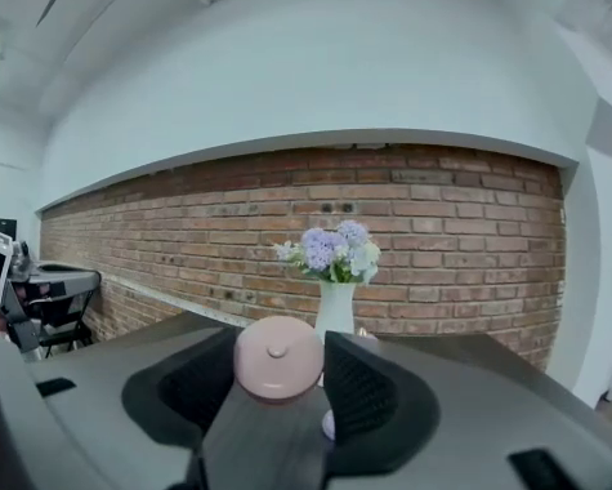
Taking depth into account, what's the distance between point (120,258) and point (164,312) in centimetres?
~50.4 cm
Can you tell if point (174,147) is more than 40 cm away from the camera? Return a boolean.
true
How far does point (174,147) sit from point (388,333) in centimetres?
~111.5 cm
If I'm looking through this camera, how far away is point (215,181) in centimetres?
~76.4 cm
Of the two, point (120,258) and point (168,134), which one is farther back?
point (120,258)
Along the viewing direction, how far away is point (388,333) in centimetres?
~63.5 cm
Depth estimate for point (298,237), please. In centimetres, please.
~69.9 cm
What's the depth to point (164,312) in centimetres?
~80.5 cm
